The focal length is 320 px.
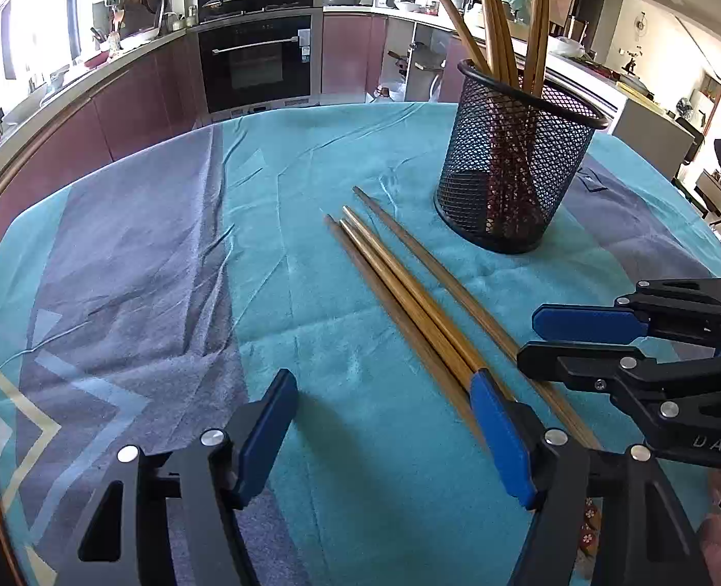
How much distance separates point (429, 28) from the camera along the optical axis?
1.128 m

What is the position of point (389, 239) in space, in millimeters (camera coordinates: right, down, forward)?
(17, -30, 178)

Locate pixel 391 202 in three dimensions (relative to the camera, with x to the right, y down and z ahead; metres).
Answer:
(0.020, -0.058, 0.199)

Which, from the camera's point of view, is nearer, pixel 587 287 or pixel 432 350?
pixel 432 350

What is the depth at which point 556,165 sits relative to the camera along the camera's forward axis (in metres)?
0.130

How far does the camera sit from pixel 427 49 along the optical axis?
123.5 centimetres

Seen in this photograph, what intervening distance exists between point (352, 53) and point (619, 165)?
84.37 inches

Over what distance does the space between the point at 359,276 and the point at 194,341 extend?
0.088 metres

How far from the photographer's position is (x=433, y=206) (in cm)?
20.0

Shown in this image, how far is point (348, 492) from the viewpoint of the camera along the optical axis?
0.327 feet

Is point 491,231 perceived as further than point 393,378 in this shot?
Yes

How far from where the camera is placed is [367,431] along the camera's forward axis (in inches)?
4.52

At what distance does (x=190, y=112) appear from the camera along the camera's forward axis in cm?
168.2

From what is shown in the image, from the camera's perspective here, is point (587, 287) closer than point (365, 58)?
Yes

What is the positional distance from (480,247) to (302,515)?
168 mm

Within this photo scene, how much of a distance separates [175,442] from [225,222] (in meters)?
0.131

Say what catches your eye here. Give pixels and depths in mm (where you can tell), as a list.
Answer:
- round black mesh cup (517, 169)
- wrinkly teal-and-grey cloth (139, 271): 155 mm
- black oven (254, 61): 1621 mm

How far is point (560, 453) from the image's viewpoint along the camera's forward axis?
0.061m
